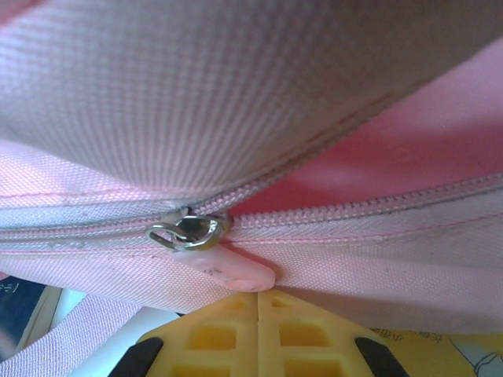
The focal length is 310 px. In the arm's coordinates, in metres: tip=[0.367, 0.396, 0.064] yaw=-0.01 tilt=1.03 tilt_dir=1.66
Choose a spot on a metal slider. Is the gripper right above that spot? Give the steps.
Metal slider: pixel (185, 232)
Where the gripper would land: (258, 306)
Gap right in the picture ~ -0.013 m
Gap up in the picture ~ 0.013 m
Picture right, in the arm's axes = (cos(yaw), sin(yaw)) = (cos(-0.01), sin(-0.01)) = (1.000, -0.010)
Picture up, in the arm's axes = (-sin(yaw), cos(yaw)) = (0.010, 1.000)
Move = gap right * picture right + gap up * picture up = -0.013 * (1.000, -0.010) + 0.013 * (0.010, 1.000) = (-0.013, 0.013) m
New position = tip + move = (0.367, 0.396) + (-0.013, 0.013) = (0.354, 0.409) m
Length of the move = sqrt((-0.013)**2 + 0.013**2) = 0.018 m
Lined up (within 0.02 m)? 0.018 < 0.02, so yes
